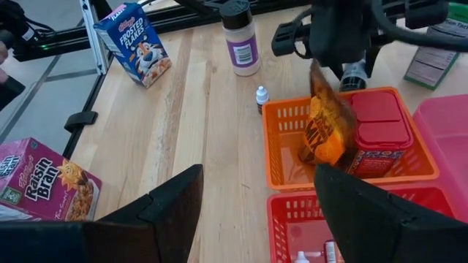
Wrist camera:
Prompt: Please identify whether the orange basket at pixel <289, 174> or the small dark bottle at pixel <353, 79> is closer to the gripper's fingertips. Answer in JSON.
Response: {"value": "orange basket"}

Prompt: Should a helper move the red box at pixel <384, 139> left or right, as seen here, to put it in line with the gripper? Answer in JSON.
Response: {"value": "left"}

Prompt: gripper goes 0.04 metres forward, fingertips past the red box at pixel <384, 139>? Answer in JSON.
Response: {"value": false}

